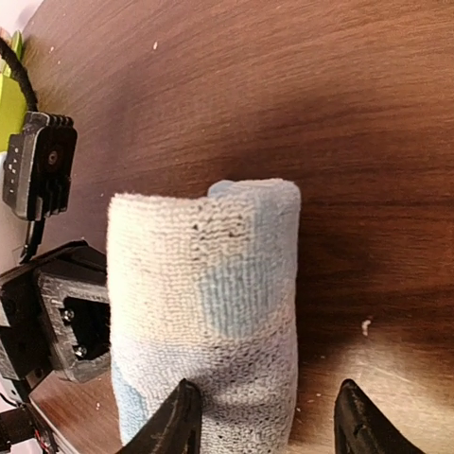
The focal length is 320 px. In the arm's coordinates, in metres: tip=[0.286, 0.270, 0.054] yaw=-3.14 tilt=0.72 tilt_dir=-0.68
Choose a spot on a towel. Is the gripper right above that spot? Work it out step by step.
Towel: pixel (202, 269)
Where the gripper would land: (268, 395)
Gap right in the picture ~ -0.007 m
Gap up in the picture ~ 0.044 m
Picture right, in the arm's axes = (cos(yaw), sin(yaw)) = (cos(-3.14), sin(-3.14)) = (-1.000, -0.002)
Picture up, in the arm's axes = (-sin(yaw), cos(yaw)) = (0.002, -1.000)
Move = gap right * picture right + gap up * picture up = -0.007 * (-1.000, -0.002) + 0.044 * (0.002, -1.000) = (0.007, -0.044) m
Goal = tip + move = (0.286, 0.270) + (0.007, -0.044) = (0.293, 0.226) m
Distance to move = sqrt(0.007**2 + (-0.044)**2) = 0.045 m
Lined up (within 0.02 m)? 0.045 >= 0.02, so no
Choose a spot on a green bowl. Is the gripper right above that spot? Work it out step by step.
Green bowl: pixel (7, 108)
Where the gripper would land: (268, 395)
Gap right in the picture ~ -0.370 m
Gap up in the picture ~ 0.208 m
Picture right, in the arm's axes = (cos(yaw), sin(yaw)) = (cos(-3.14), sin(-3.14)) = (-1.000, -0.002)
Picture up, in the arm's axes = (-sin(yaw), cos(yaw)) = (0.002, -1.000)
Move = gap right * picture right + gap up * picture up = -0.370 * (-1.000, -0.002) + 0.208 * (0.002, -1.000) = (0.370, -0.207) m
Goal = tip + move = (0.286, 0.270) + (0.370, -0.207) = (0.656, 0.063) m
Distance to move = sqrt(0.370**2 + (-0.207)**2) = 0.424 m
Lined up (within 0.02 m)? 0.424 >= 0.02, so no
